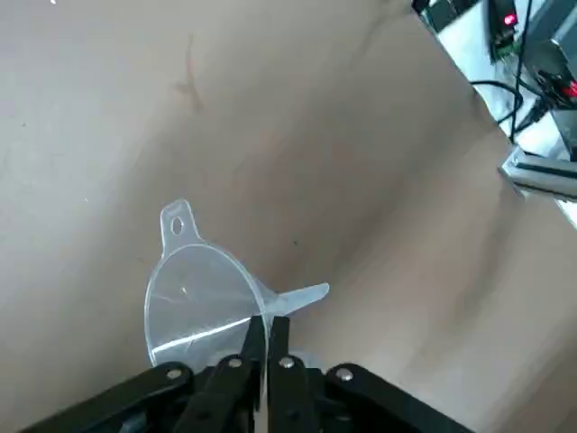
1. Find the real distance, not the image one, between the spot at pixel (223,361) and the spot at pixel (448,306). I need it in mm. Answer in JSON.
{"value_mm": 544}
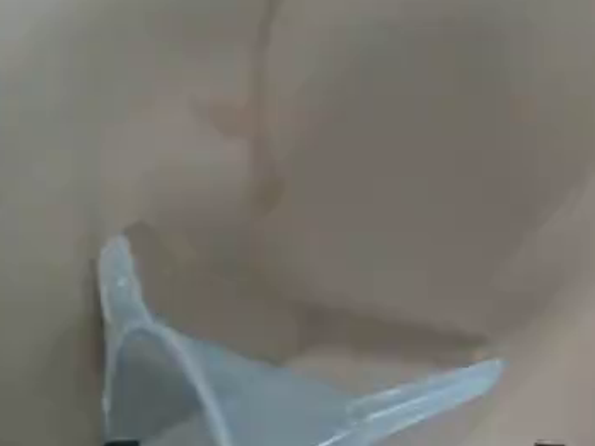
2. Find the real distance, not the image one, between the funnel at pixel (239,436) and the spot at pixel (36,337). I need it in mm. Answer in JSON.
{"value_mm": 70}
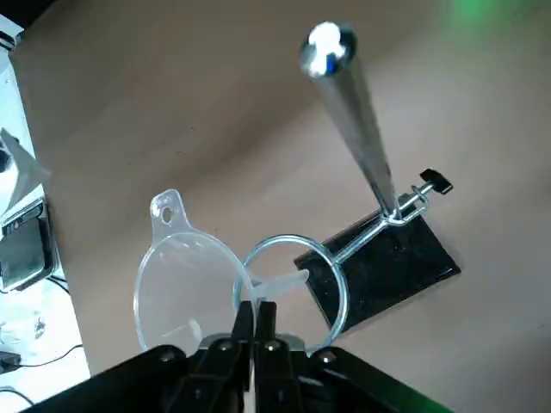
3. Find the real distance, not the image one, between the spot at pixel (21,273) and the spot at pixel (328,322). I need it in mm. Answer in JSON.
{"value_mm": 712}
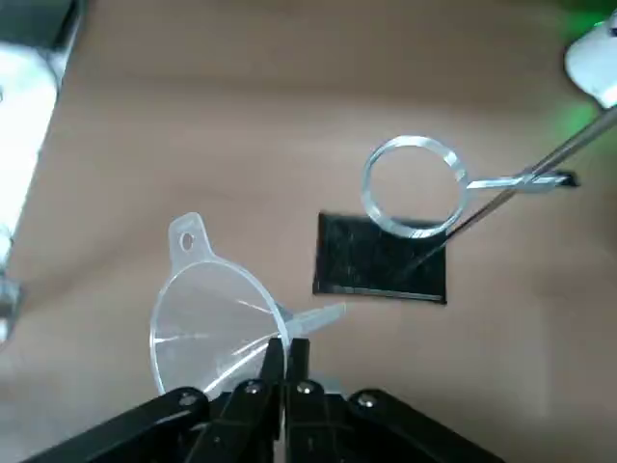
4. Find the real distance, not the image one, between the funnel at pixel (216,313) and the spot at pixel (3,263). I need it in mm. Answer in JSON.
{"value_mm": 578}
